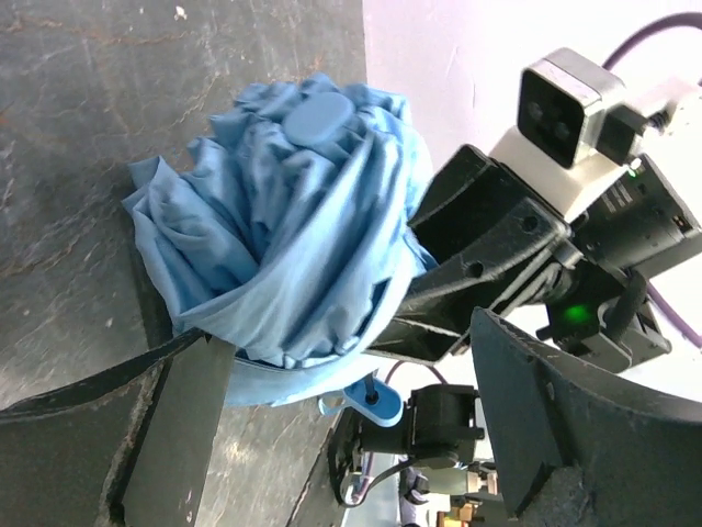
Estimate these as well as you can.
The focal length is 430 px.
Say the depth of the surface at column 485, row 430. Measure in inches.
Around 18.0 in.

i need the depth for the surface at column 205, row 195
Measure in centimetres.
It's roughly 11.9 cm from the lens.

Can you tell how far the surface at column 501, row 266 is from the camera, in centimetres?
19.5 cm from the camera.

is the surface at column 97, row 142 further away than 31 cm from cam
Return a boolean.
False

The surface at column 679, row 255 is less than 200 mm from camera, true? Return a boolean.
False

